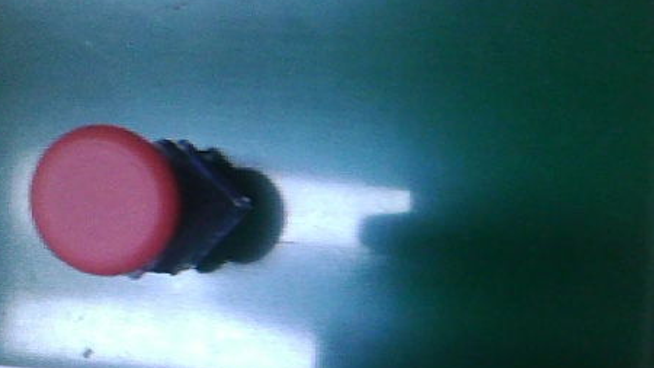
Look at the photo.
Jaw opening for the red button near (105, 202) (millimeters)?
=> 39 mm
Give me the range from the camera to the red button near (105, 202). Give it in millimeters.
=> 190 mm
